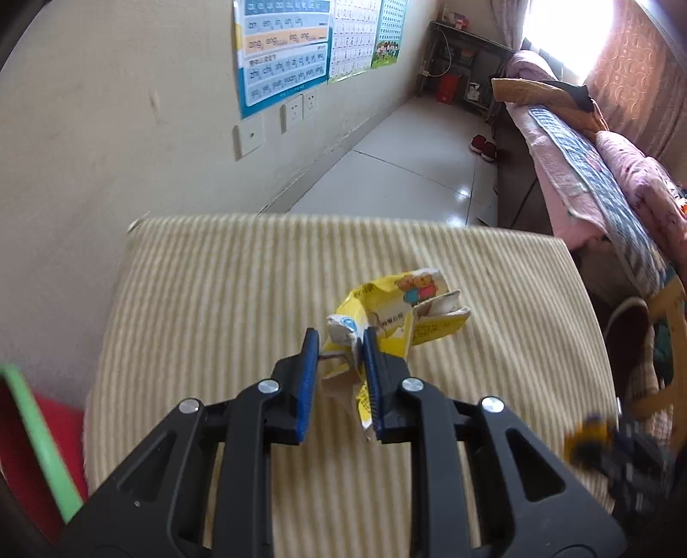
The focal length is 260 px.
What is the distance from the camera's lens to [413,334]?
0.458ft

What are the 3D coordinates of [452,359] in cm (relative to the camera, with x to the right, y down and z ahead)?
(8.6, 7.0, 18.4)

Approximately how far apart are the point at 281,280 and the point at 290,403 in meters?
0.142

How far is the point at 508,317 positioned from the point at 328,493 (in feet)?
0.689

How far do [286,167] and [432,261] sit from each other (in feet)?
2.188

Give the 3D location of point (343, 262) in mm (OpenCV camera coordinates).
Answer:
(2, -6, 226)

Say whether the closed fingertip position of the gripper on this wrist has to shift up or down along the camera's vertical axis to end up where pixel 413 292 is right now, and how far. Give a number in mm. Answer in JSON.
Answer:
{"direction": "up", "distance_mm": 21}

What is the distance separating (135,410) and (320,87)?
88.9cm

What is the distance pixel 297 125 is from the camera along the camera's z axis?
2.307ft

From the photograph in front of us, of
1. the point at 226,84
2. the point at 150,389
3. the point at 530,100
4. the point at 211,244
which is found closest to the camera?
the point at 150,389

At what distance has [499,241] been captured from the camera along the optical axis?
0.263 meters

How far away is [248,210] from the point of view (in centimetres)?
69.4

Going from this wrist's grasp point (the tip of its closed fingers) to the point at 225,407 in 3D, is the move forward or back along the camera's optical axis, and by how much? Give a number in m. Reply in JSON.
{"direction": "back", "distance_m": 0.057}

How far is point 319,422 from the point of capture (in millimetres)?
152

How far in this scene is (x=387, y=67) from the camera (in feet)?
3.548

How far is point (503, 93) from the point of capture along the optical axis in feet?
3.124

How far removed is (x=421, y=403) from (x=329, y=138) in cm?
102.6

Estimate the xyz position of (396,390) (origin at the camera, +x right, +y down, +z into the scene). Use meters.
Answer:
(0.018, 0.040, 0.080)

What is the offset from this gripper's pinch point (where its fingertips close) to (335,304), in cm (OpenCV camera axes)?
(-0.5, -0.8, 7.2)

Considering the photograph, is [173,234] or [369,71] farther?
[369,71]

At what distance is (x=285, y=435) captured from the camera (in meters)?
0.065

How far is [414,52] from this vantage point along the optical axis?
4.374ft

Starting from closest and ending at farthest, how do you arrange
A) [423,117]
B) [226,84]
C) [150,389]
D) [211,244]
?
[150,389]
[211,244]
[226,84]
[423,117]

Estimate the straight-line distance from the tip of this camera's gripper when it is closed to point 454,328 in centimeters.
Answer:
7.4

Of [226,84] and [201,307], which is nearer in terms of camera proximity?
[201,307]

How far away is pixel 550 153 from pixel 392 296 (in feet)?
2.571
